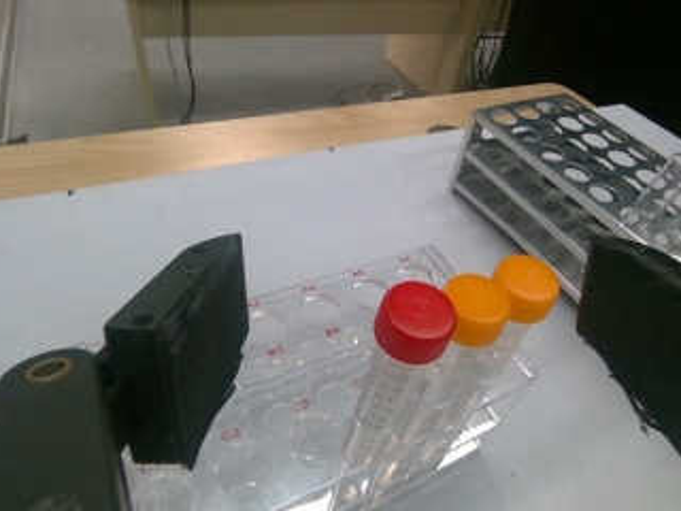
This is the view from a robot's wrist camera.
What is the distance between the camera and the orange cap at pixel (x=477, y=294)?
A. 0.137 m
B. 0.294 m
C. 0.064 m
A. 0.137 m
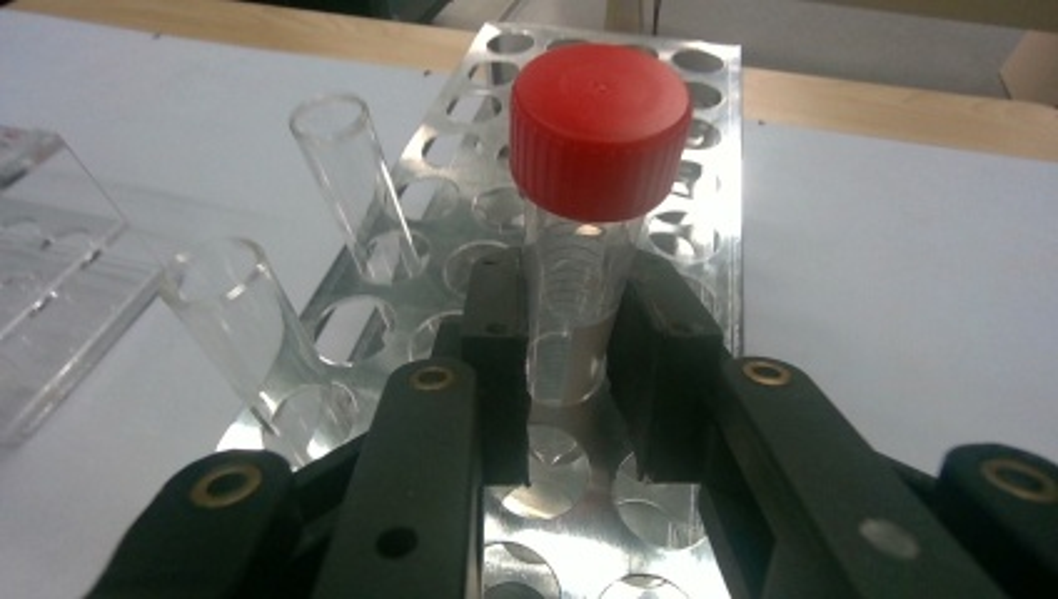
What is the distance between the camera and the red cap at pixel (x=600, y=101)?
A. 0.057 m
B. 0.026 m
A. 0.057 m
